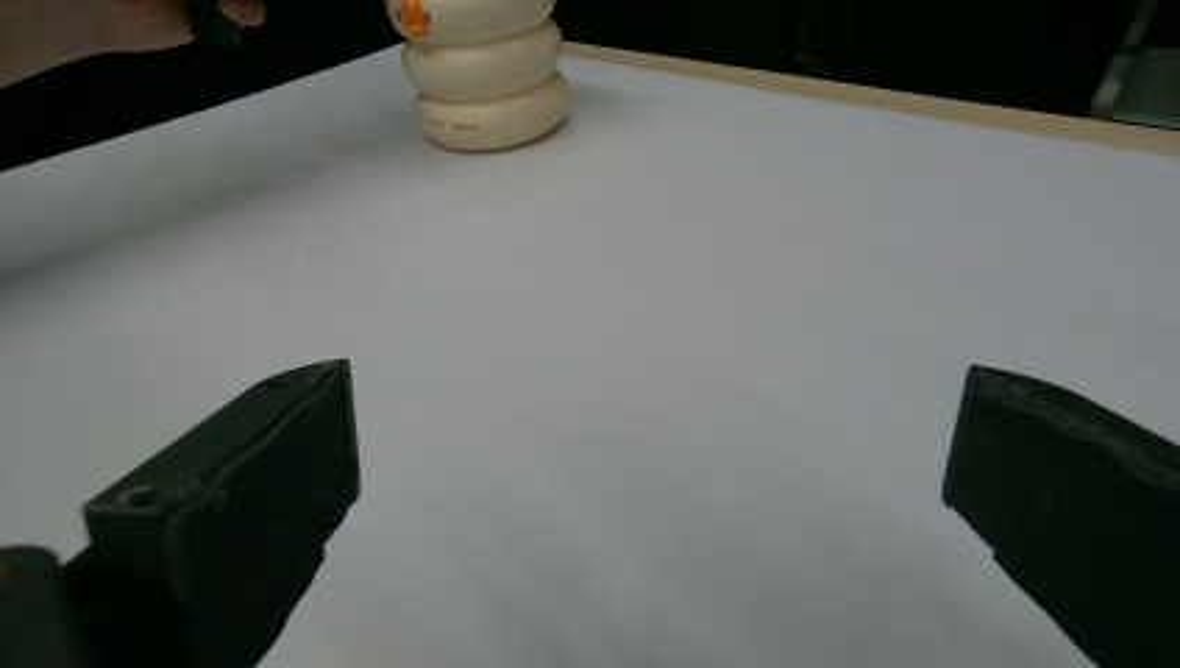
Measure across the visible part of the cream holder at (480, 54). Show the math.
Actual span ~ 9.2 cm
Edge pixels: (407, 75), (557, 75)
Span in pixels = 557 - 407 = 150 px
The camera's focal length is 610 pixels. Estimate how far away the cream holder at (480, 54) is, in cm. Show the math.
Depth = focal length * actual span / span in pixels = 610 * 9.2 / 150 = 37.4 cm
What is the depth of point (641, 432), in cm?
20.1
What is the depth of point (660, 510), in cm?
17.7
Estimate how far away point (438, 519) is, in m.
0.183
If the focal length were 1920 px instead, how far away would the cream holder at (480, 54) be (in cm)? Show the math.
Depth = focal length * actual span / span in pixels = 1920 * 9.2 / 150 = 117.8 cm
